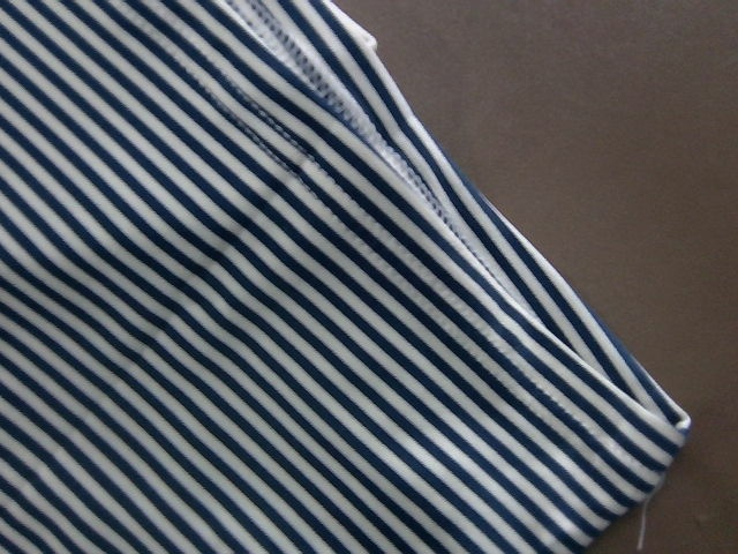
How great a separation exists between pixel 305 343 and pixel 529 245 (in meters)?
0.069

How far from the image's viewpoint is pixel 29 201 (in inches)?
5.78

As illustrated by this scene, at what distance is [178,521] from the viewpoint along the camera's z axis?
5.69 inches

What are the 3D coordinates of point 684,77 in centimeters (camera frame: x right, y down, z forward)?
(9.2, -5.8, 15.5)

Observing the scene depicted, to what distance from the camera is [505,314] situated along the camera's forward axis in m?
0.147

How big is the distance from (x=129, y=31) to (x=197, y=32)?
20 millimetres

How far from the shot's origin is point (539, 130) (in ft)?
0.506

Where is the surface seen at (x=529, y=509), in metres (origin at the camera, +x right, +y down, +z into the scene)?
(0.043, 0.063, 0.144)

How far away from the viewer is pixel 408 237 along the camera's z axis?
147 millimetres

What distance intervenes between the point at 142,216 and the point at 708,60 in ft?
0.552

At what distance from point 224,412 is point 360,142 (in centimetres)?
8.3

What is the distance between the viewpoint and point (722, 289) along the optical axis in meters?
0.152

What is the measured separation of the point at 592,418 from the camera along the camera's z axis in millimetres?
146

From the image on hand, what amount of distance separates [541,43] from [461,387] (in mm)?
102

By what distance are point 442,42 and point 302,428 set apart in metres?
0.117

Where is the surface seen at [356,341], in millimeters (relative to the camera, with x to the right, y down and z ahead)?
(-4, 18, 148)

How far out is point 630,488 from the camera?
14.5 centimetres

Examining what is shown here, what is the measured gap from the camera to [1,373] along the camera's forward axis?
0.148 meters
